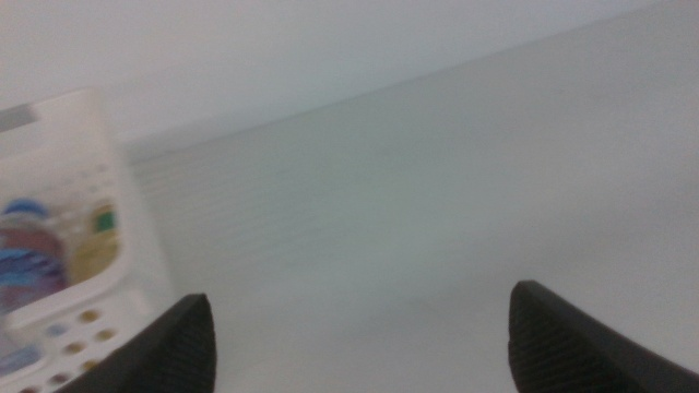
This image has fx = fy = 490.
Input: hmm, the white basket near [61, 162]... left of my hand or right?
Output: Hmm, left.
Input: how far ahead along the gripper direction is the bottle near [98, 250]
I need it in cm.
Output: The bottle near [98, 250]: 28.0 centimetres.
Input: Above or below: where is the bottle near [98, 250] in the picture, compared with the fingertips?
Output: In the picture, the bottle near [98, 250] is above the fingertips.
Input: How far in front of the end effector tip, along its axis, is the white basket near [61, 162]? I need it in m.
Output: 0.303 metres along the approach axis.
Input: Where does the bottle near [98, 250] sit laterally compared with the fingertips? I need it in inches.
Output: My estimate is 8.6 inches left.
